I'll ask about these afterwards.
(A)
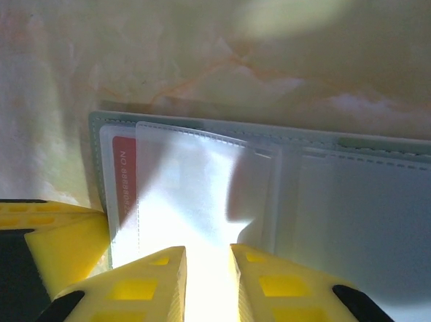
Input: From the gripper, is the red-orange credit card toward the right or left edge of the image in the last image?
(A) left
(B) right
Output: A
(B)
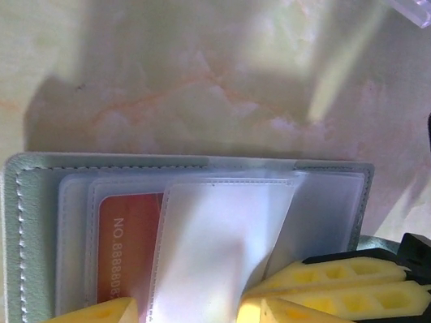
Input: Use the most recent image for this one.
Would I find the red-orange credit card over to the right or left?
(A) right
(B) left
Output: B
